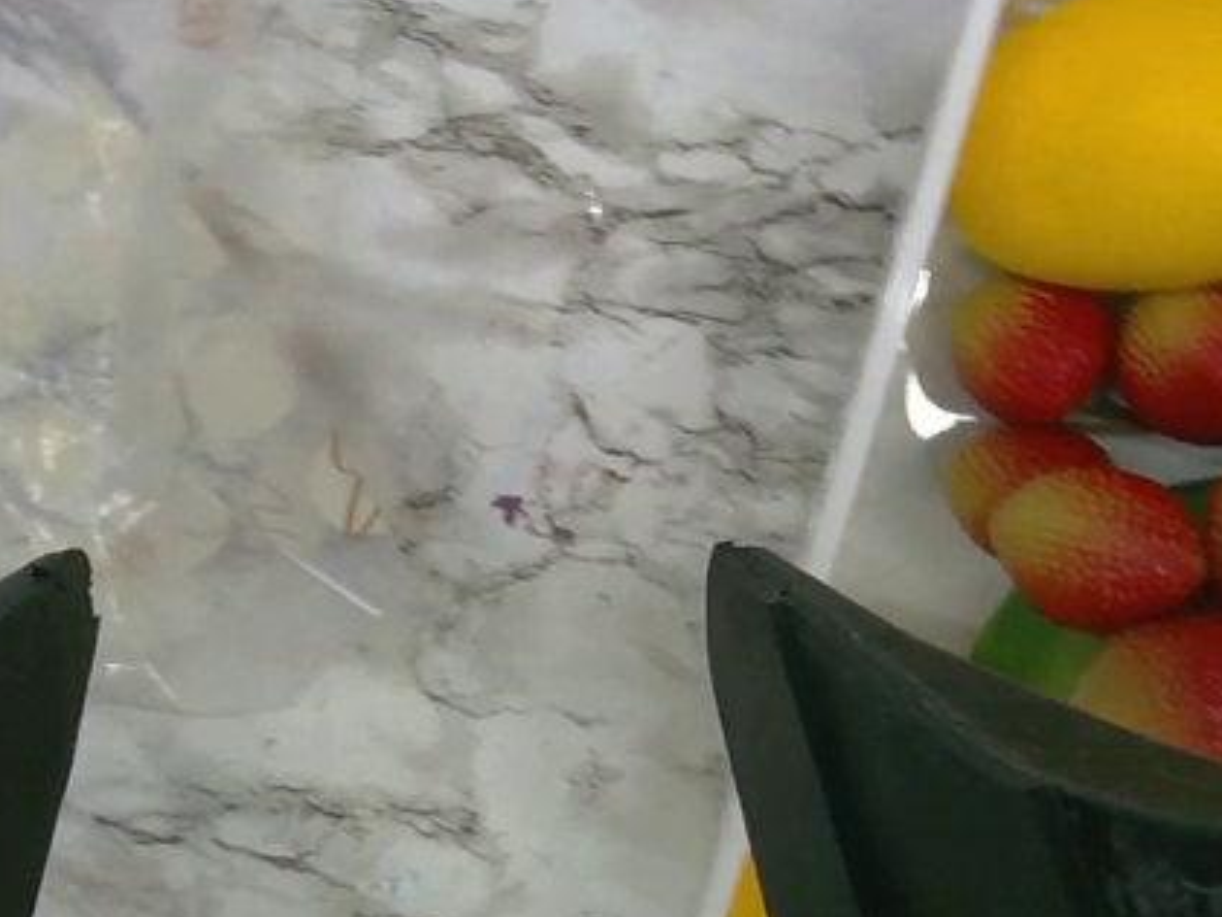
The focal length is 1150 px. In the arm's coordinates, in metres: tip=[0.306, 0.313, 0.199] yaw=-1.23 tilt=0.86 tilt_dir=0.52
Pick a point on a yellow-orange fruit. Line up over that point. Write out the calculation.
Yellow-orange fruit: pixel (1153, 129)
Where the gripper would land: (562, 474)
Gap right in the picture ≈ 0.126 m
Gap up in the picture ≈ 0.074 m
Picture right, in the arm's axes = (cos(yaw), sin(yaw)) = (cos(-1.23), sin(-1.23)) = (0.334, -0.942)
Picture up, in the arm's axes = (-sin(yaw), cos(yaw)) = (0.942, 0.334)
Move = gap right × picture right + gap up × picture up = 0.126 × (0.334, -0.942) + 0.074 × (0.942, 0.334) = (0.112, -0.094) m
Target = tip + move = (0.306, 0.313) + (0.112, -0.094) = (0.418, 0.219) m
Distance to move = √(0.112² + (-0.094)²) = 0.146 m
Lined up before moving (within 0.02 m)? 0.146 ≥ 0.02, so no
